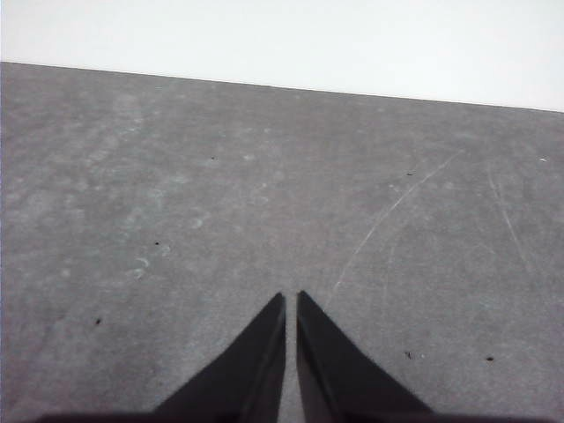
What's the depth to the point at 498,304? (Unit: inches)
Around 11.7 inches.
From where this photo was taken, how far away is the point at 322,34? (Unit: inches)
About 24.7 inches from the camera.
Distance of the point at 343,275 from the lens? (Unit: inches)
Approximately 12.1 inches.
